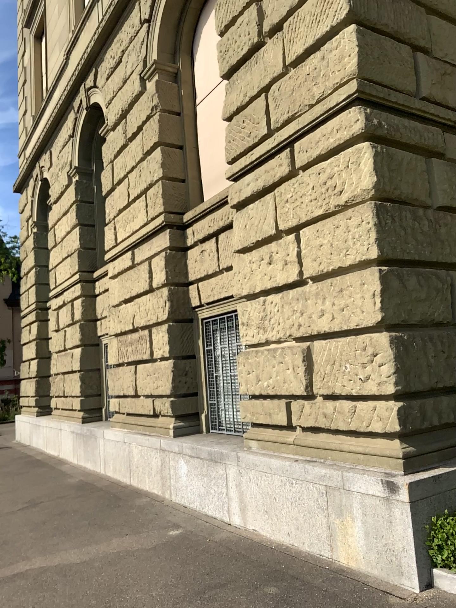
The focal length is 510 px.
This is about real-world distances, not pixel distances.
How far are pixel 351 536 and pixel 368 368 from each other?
1.23 meters

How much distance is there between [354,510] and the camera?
12.2 ft

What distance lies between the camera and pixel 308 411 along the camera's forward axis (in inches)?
171

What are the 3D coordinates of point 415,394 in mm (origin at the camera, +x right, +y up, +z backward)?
(1449, -744, -3906)

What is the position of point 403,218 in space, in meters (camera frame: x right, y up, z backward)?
(1.46, 0.65, -4.19)

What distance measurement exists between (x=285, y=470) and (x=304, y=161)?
2.70 m

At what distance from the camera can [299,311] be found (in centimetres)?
447

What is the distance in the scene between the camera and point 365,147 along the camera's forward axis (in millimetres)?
4059

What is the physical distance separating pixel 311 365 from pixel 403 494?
1.27 metres

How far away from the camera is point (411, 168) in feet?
14.2

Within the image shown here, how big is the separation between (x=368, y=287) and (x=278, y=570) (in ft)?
7.13

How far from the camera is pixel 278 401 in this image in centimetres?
468

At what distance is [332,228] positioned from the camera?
4184 mm

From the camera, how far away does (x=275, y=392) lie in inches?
185

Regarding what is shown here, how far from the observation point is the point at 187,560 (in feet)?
13.3

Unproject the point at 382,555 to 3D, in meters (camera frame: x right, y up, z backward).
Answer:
(1.04, -1.74, -3.42)
